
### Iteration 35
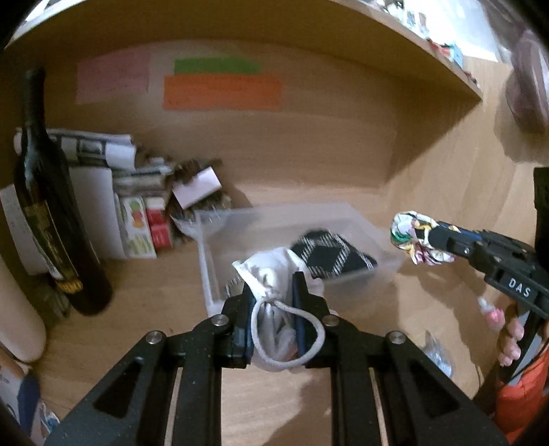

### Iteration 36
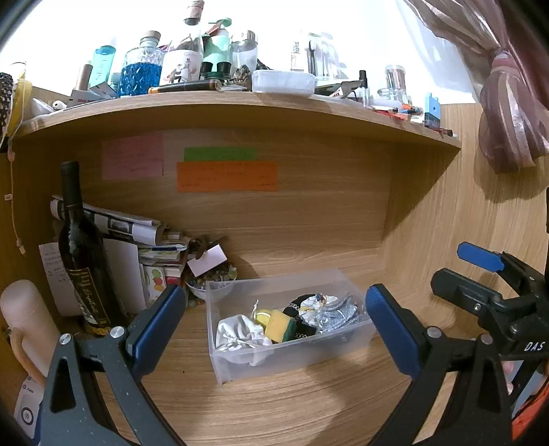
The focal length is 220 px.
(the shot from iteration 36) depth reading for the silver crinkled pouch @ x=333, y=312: 29 centimeters
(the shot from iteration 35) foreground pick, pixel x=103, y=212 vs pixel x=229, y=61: pixel x=103, y=212
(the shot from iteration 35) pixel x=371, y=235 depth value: 32 centimeters
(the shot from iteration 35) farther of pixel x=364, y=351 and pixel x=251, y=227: pixel x=251, y=227
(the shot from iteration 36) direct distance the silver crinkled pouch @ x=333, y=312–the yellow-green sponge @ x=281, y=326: 8 centimeters
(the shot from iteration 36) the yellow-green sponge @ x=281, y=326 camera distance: 25 centimeters
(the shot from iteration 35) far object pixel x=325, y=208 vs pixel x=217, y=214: pixel x=325, y=208
